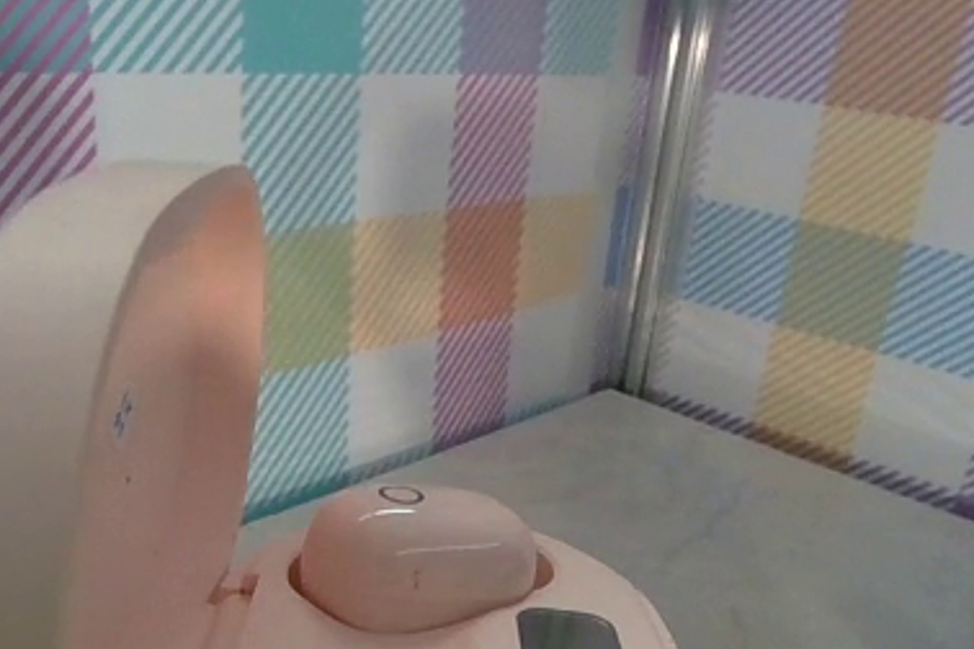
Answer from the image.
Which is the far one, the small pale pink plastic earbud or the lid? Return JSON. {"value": "small pale pink plastic earbud"}
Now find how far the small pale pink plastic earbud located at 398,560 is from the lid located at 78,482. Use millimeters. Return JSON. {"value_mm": 36}
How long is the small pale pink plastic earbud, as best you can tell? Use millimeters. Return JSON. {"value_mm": 21}
